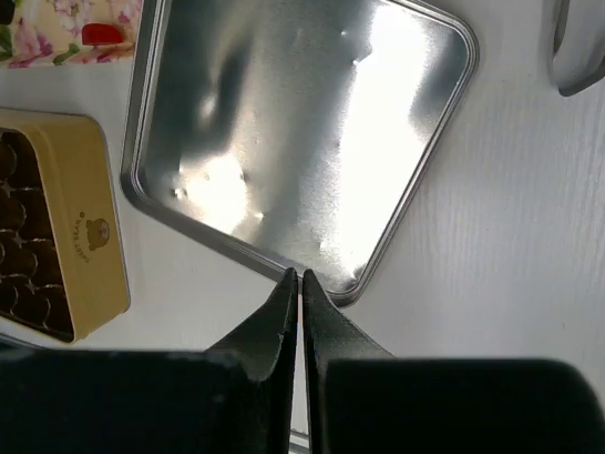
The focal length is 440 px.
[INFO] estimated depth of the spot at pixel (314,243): 288 mm
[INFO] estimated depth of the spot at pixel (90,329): 359 mm
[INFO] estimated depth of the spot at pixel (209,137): 295 mm
